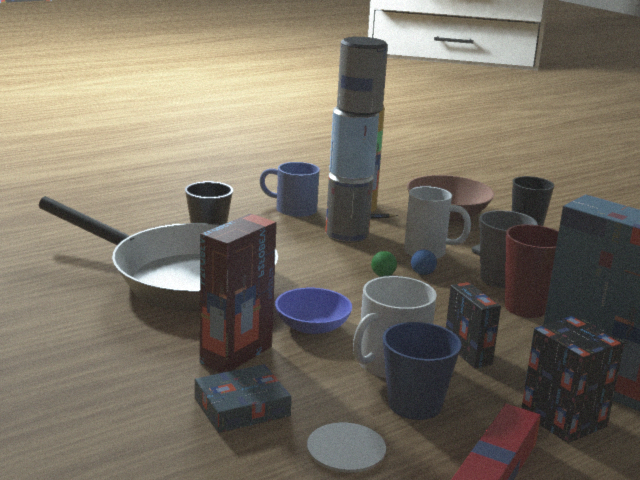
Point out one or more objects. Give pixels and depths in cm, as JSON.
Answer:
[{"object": "cup", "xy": [529, 268], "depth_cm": 130.2}, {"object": "mug", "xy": [431, 221], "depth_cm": 148.7}]

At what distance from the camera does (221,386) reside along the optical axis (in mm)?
1078

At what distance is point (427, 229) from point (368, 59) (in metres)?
0.284

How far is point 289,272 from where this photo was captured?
1439 mm

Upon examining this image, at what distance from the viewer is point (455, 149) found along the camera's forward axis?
6.805ft

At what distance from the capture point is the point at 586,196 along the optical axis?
1.154m

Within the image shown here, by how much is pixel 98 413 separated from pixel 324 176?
0.898m

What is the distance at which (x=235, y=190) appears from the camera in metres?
1.760

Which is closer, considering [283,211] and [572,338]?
[572,338]

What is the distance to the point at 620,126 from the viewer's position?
232.5 cm

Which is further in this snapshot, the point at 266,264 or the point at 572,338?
the point at 266,264

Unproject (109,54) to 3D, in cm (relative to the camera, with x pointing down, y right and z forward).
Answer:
(-54.9, -62.3, 277.0)

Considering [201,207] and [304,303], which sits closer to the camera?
[304,303]

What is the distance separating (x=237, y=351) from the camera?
3.812 ft

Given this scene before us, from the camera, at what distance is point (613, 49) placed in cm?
325.8

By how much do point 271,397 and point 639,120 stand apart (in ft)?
5.439

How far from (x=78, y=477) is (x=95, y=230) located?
1.800ft

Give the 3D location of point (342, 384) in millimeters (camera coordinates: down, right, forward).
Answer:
(177, 28, 1149)
